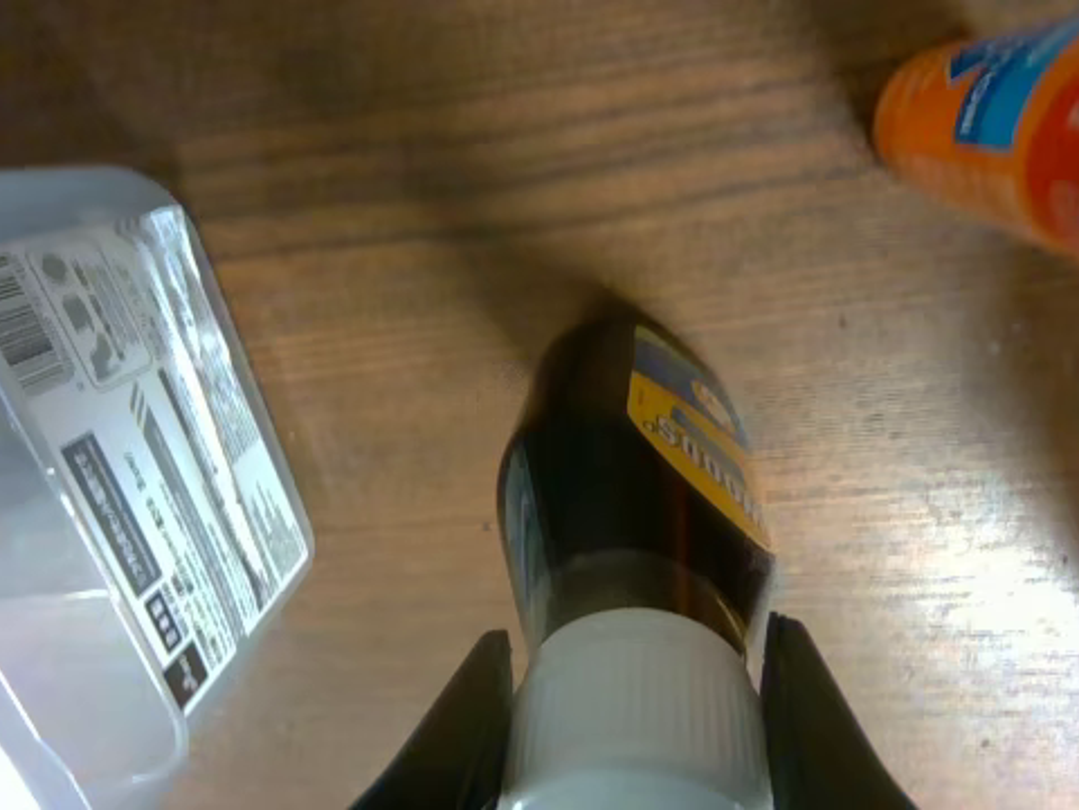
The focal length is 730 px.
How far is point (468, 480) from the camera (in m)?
0.188
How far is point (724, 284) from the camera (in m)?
0.160
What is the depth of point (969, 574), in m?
0.180
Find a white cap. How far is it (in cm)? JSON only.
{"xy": [637, 730], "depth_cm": 6.8}
